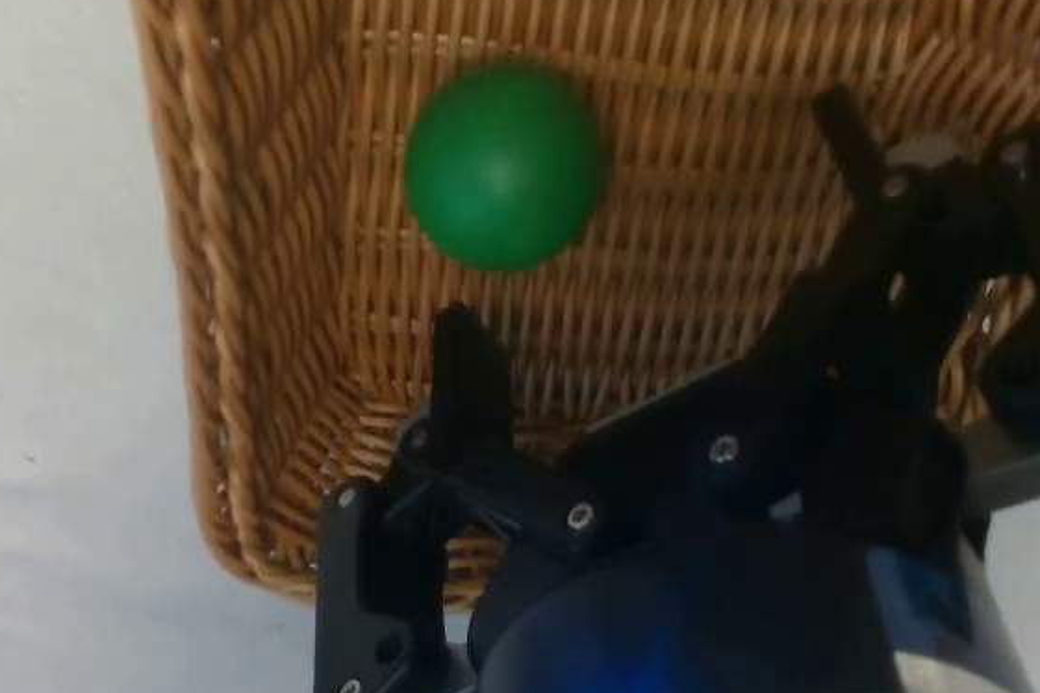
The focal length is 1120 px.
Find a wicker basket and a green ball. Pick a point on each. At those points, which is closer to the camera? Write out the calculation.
Wicker basket: pixel (269, 380), depth: about 27.0 cm
Green ball: pixel (505, 165), depth: about 23.7 cm
Depths: 23.7 < 27.0
Closer to the camera: green ball
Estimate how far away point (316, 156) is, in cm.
25.4
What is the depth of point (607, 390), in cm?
32.1
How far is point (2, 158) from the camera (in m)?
0.290
